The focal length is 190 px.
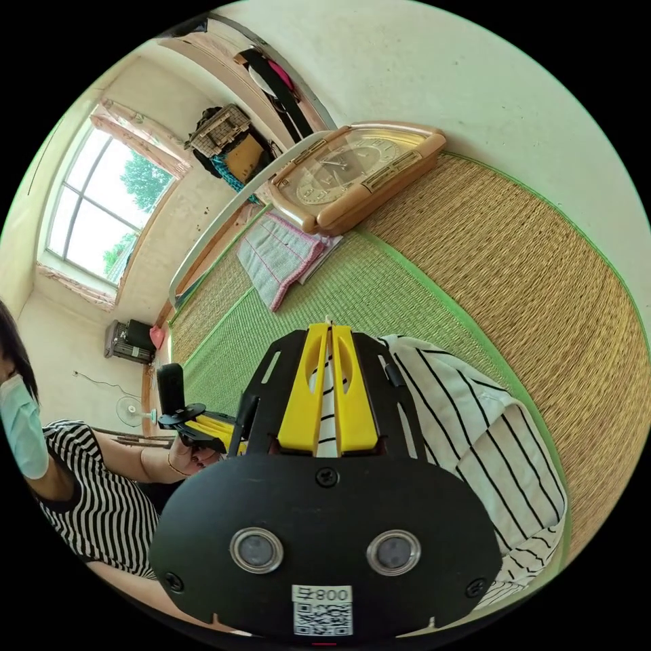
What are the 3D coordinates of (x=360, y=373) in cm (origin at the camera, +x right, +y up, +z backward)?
(1.4, -1.9, -8.5)

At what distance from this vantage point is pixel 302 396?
74mm

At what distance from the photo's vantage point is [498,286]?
20.7cm

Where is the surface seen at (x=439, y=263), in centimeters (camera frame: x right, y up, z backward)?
(17.4, 10.7, -26.2)

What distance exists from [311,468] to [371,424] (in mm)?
28

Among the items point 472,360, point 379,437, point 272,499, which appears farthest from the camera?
point 472,360

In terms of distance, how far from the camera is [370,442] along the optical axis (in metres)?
0.059

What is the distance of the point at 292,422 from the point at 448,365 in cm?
22.0

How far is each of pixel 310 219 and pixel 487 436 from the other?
44.5 cm

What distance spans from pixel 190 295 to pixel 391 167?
0.794 m

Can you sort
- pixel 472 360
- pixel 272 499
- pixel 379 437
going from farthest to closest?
1. pixel 472 360
2. pixel 379 437
3. pixel 272 499

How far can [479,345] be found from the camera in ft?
0.674

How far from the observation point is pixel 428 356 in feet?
0.748

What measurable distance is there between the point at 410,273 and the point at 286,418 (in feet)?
0.934

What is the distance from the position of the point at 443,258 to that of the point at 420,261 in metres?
0.038

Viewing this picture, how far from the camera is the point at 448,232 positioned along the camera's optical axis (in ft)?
0.867

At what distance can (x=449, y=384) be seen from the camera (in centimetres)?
20.6

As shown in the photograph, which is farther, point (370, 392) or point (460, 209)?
point (460, 209)

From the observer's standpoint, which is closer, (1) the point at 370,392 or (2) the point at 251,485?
(2) the point at 251,485

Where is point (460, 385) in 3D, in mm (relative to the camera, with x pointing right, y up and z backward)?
(161, -67, -198)

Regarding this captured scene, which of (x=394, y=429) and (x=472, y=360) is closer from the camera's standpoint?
(x=394, y=429)

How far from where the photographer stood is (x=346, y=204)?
0.299 metres

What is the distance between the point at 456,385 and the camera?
0.657 feet
